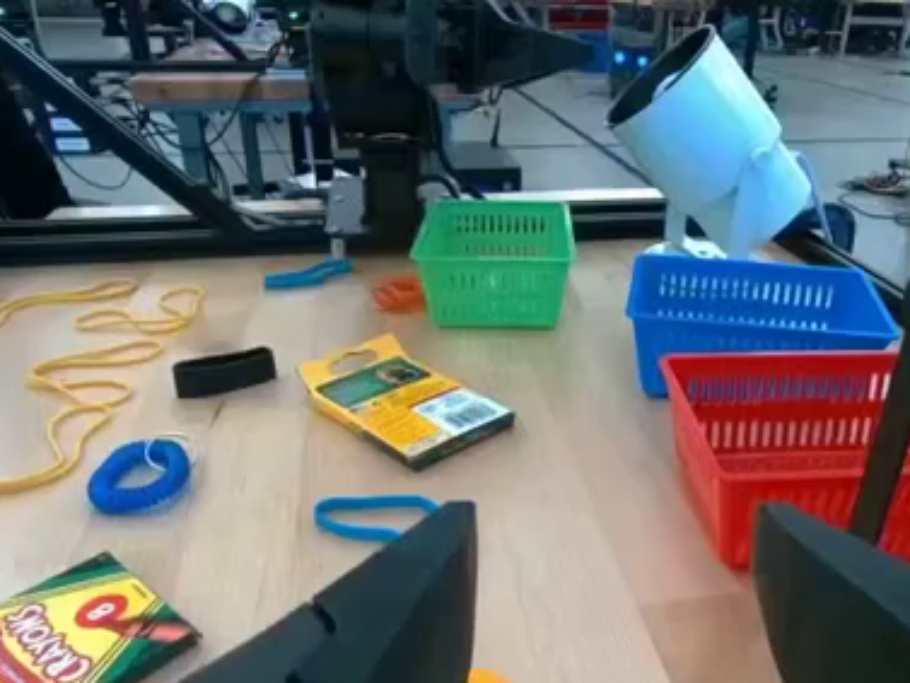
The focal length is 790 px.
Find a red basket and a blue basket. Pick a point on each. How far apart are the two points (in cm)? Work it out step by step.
Red basket: pixel (778, 411), depth ≈ 41.5 cm
Blue basket: pixel (696, 298), depth ≈ 54.1 cm
Offset in the image plane ≈ 7.9 cm
Depth offset = 54.1 − 41.5 = 12.6 cm
Straight-line distance = √(offset in the image plane² + depth offset²) = √(7.9² + 12.6²) = 14.9 cm
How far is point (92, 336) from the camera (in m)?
0.541
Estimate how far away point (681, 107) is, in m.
0.571
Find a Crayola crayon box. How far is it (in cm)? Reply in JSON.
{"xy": [80, 635], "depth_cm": 28.9}
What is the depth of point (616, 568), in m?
0.345
